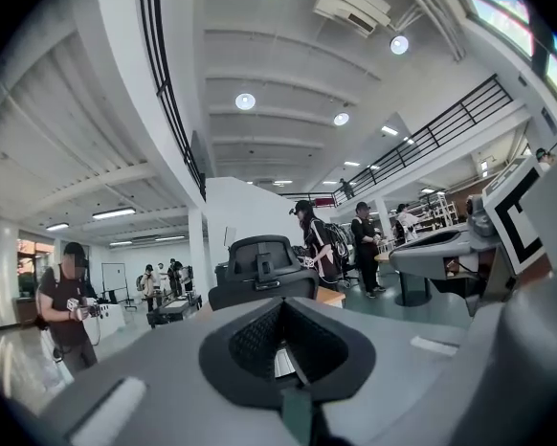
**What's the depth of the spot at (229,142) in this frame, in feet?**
Estimated at 18.3 feet.

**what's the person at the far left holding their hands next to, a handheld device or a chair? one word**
Device

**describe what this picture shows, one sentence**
A fisheye view of a large white workshop or lab with a mezzanine railing, where several people in caps stand around work areas, with a black office chair in the middle and grey and black equipment in the foreground.

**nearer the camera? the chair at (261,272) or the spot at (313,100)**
The chair at (261,272) is nearer.

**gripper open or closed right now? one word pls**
Open

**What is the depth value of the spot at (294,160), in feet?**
Approximately 25.2 feet.

